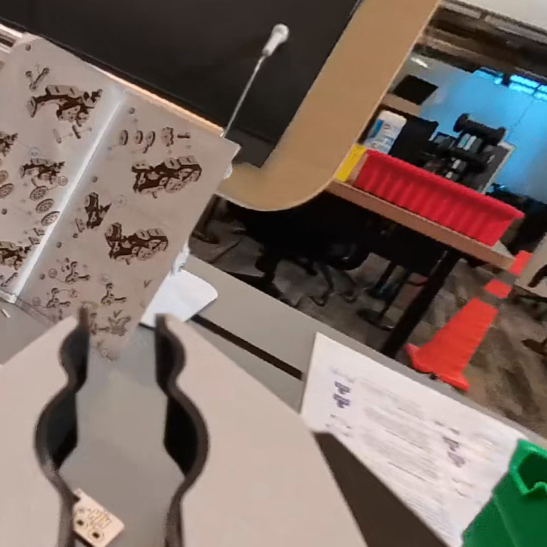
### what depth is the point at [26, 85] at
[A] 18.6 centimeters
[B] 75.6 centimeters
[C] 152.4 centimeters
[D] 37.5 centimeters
D

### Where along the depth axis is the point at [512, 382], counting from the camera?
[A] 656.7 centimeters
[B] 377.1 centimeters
B

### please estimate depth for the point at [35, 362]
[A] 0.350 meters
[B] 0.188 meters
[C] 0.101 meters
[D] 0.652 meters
C

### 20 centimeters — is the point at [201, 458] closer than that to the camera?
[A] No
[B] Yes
B

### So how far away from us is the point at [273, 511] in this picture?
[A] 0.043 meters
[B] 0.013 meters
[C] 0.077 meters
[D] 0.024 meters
C

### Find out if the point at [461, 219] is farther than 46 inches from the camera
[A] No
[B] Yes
B

